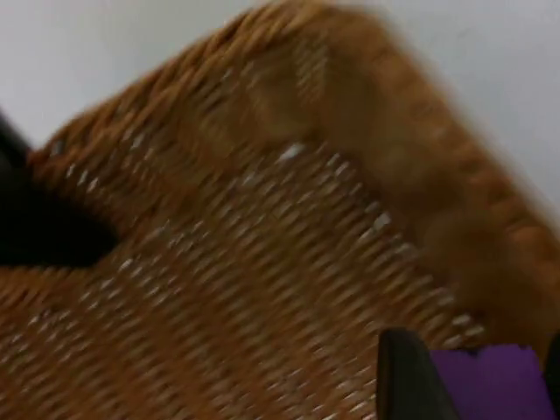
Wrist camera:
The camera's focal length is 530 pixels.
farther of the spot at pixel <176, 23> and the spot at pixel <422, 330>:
the spot at pixel <176, 23>
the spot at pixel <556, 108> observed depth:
34.1 centimetres
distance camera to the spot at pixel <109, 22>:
38.9 centimetres
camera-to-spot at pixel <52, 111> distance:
38.3 centimetres
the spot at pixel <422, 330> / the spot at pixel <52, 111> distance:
29.2 centimetres
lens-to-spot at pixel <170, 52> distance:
38.3 centimetres
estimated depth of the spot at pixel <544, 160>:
34.2 centimetres
